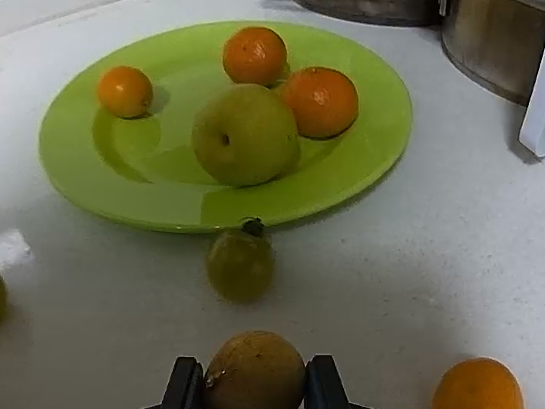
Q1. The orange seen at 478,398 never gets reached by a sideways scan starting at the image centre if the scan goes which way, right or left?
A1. left

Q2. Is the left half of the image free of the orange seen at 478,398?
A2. yes

